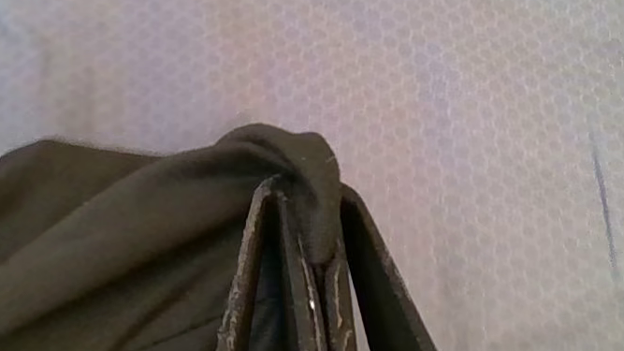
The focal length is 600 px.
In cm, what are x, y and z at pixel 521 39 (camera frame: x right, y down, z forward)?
(10.3, -6.7, 31.3)

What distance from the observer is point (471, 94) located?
299mm

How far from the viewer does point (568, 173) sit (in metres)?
0.294

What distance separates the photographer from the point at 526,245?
28.0cm

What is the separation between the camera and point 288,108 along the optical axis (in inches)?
11.23

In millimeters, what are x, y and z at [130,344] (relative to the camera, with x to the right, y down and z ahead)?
(-68, 64, 219)

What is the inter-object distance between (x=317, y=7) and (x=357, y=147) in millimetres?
75

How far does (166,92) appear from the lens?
0.919 feet

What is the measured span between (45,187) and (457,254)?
0.590 ft

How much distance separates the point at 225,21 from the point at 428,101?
0.344 feet

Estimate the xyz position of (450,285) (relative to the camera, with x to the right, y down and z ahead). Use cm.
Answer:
(6.0, 4.8, 27.0)

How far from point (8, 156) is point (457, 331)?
0.207 m

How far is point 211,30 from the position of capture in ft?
0.957

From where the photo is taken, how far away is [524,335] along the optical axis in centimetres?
26.8

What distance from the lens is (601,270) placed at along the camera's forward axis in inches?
11.08

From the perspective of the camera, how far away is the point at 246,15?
11.67 inches

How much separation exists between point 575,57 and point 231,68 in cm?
17.0

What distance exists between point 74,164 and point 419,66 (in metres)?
0.168
